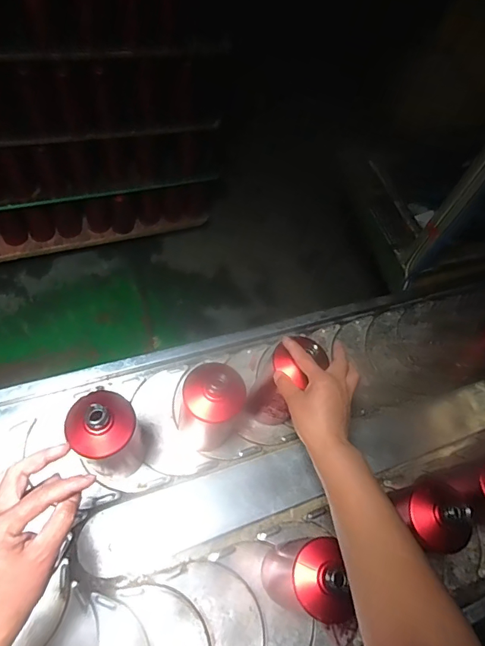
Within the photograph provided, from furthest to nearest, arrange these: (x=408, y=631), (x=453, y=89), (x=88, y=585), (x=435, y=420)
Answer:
(x=453, y=89) > (x=435, y=420) > (x=88, y=585) > (x=408, y=631)

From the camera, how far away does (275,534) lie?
630 mm

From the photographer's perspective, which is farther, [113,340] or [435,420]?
[113,340]

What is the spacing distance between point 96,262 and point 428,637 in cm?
145.6

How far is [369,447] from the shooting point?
0.707 metres

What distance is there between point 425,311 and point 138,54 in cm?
88.5

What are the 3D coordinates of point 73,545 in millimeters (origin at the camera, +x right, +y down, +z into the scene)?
(-232, 306, 585)

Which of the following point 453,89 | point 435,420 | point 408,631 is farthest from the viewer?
point 453,89

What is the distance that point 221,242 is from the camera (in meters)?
1.647

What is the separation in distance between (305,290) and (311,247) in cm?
18.2

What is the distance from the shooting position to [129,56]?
1.012 meters

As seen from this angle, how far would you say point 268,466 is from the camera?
0.670 m

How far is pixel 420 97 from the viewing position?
1.456 metres

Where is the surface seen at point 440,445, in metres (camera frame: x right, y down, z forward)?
(0.342, 0.212, 0.736)

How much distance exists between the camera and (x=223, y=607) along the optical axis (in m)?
0.580

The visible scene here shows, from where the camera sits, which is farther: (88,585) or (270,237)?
(270,237)

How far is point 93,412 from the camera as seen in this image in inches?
19.17

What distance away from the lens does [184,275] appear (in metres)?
1.644

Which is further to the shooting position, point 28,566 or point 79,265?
point 79,265

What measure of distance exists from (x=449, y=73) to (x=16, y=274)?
158.7 cm

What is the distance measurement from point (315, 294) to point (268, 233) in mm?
296

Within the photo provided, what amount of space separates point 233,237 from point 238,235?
0.022 metres

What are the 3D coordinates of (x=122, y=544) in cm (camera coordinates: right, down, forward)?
(-16.9, 31.3, 60.2)
